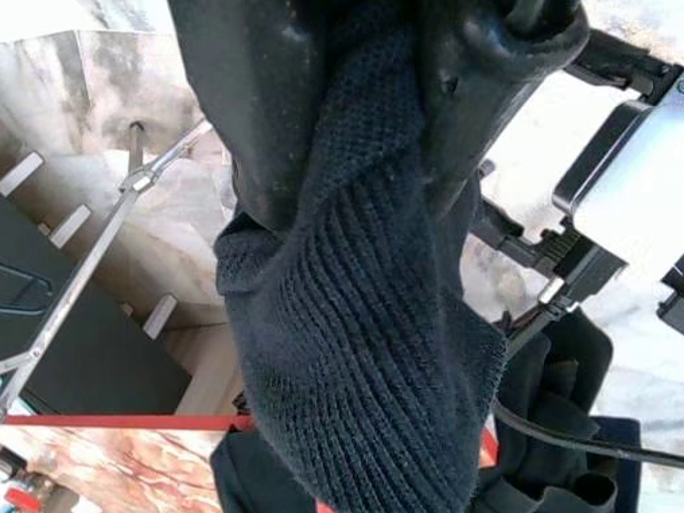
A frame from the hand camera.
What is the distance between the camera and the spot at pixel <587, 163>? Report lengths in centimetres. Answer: Roughly 16.8 centimetres from the viewpoint.
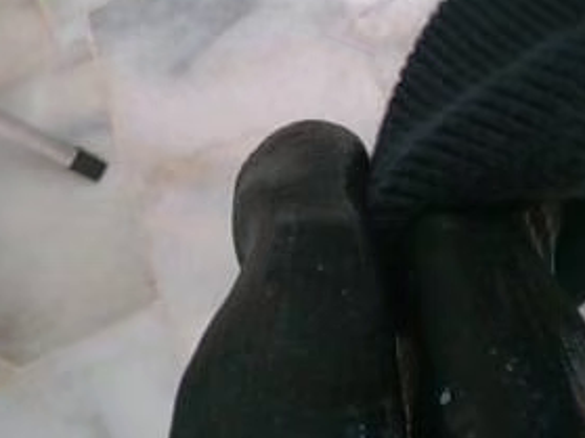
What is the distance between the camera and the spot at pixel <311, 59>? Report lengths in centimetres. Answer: Roughly 76.7 centimetres from the viewpoint.
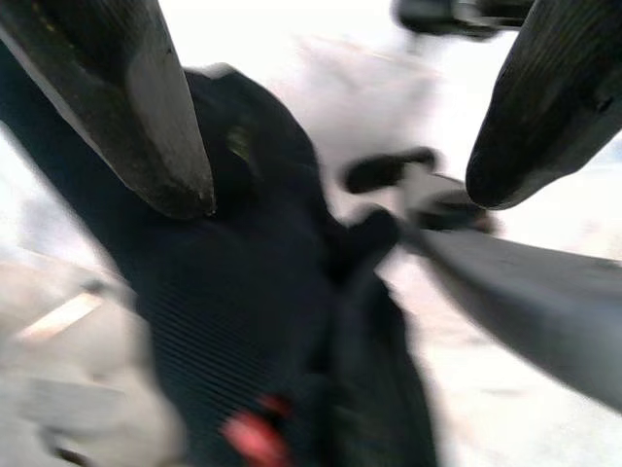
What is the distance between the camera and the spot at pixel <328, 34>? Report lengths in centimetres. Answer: Roughly 63.3 centimetres from the viewpoint.
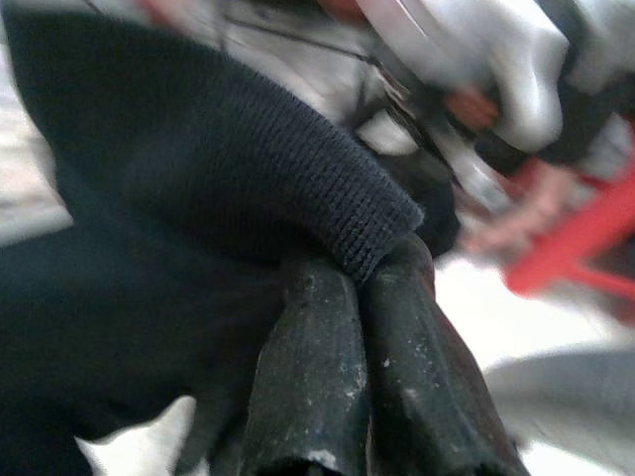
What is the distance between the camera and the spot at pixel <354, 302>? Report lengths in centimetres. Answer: Roughly 6.8 centimetres from the viewpoint.
